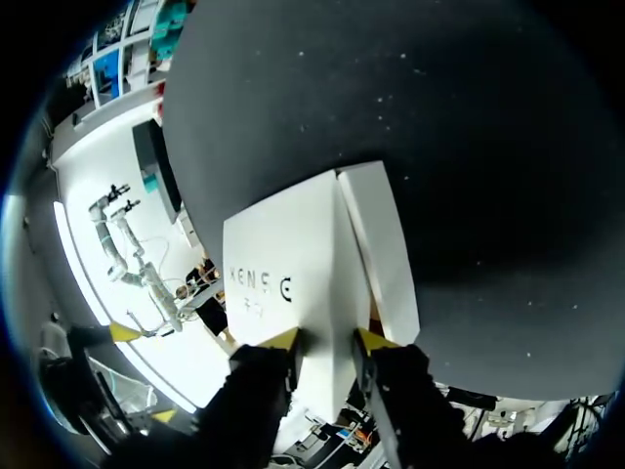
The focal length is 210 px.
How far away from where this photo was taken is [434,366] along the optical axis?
169 millimetres

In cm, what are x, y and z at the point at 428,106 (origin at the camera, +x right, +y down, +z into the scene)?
(5.1, -7.2, 7.4)

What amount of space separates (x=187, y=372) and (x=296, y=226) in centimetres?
384.3

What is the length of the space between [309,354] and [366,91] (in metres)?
0.158

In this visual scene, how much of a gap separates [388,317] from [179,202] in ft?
4.383

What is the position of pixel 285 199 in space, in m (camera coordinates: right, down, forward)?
(-0.027, -0.034, 0.131)

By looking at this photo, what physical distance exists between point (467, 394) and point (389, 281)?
0.969 m

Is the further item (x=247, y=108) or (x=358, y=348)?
(x=247, y=108)

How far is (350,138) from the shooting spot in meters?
0.114

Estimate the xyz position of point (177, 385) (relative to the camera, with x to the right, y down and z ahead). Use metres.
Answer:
(-2.535, 2.282, 2.186)

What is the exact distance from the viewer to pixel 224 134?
0.207m

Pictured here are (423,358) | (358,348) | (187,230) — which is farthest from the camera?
(187,230)

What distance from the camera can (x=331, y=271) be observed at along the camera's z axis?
4.10 inches

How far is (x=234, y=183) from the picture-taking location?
24.7cm

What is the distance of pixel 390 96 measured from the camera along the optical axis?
0.273 ft

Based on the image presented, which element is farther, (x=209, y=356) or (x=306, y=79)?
(x=209, y=356)

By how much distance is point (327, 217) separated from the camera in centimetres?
10.5

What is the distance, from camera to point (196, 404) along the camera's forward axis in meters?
2.354

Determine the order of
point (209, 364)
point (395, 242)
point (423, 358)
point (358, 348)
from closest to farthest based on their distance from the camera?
point (423, 358), point (358, 348), point (395, 242), point (209, 364)

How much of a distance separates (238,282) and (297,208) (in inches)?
4.91

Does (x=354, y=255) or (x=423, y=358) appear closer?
(x=423, y=358)

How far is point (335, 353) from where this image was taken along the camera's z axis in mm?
107

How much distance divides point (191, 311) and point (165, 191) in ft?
3.440
